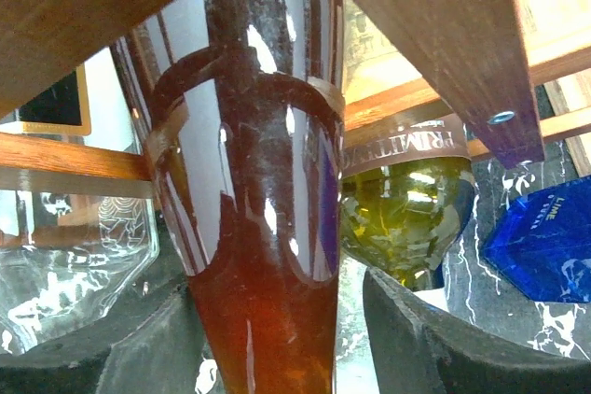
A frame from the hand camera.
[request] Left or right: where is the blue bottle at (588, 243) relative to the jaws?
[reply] right
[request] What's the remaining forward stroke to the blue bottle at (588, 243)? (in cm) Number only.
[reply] 5
